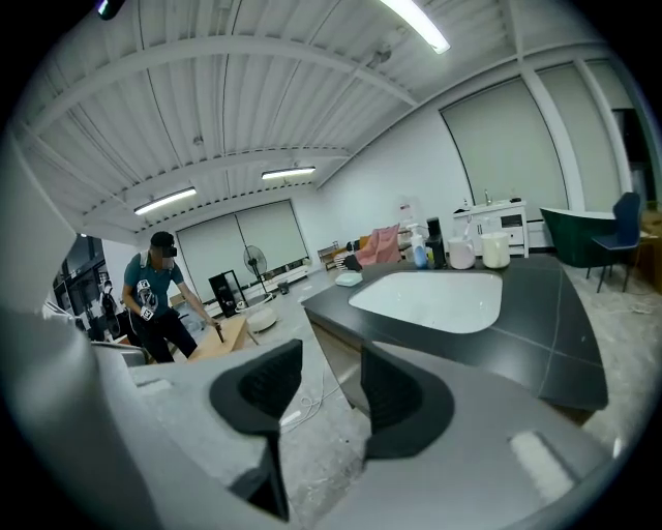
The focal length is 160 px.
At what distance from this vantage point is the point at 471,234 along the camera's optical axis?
1.744m

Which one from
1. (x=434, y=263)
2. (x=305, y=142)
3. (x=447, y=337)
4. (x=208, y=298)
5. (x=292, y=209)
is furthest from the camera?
(x=292, y=209)

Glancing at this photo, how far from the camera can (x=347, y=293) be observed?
0.592 m

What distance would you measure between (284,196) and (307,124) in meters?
2.598

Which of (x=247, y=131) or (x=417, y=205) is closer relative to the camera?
(x=247, y=131)

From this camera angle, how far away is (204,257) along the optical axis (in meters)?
3.458

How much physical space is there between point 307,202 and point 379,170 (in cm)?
250.3

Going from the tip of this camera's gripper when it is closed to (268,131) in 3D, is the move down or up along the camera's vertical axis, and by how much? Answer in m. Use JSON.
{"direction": "up", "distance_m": 2.113}

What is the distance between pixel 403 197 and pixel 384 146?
1174mm

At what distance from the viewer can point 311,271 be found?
15.888 feet

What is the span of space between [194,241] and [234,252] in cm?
111.8

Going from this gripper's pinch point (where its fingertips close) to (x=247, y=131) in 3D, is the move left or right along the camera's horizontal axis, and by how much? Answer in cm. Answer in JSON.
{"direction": "left", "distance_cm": 124.5}

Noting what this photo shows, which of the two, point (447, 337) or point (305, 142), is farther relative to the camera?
point (305, 142)

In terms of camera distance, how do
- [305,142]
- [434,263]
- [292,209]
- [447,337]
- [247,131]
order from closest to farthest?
1. [447,337]
2. [434,263]
3. [247,131]
4. [305,142]
5. [292,209]

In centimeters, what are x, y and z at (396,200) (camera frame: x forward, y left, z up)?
(299.8, -130.9, 136.0)

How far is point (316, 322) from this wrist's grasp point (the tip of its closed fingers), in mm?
494

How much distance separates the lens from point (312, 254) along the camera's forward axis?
4.909 m

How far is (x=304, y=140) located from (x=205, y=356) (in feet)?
11.300

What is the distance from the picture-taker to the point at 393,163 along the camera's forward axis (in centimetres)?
272.4

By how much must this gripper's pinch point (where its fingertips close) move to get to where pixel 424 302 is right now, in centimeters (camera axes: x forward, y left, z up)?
(24.9, -23.5, -4.1)

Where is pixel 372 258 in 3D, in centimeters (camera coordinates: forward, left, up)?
(252.5, -64.2, 11.8)

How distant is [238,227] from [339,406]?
4.545 m

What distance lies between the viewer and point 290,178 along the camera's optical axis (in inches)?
154.47

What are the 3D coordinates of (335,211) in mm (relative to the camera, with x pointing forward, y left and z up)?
(4669, -54, 1657)

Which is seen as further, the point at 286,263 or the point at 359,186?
the point at 286,263

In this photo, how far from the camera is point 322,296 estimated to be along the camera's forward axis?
641 mm

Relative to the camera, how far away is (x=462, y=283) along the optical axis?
36.1 cm
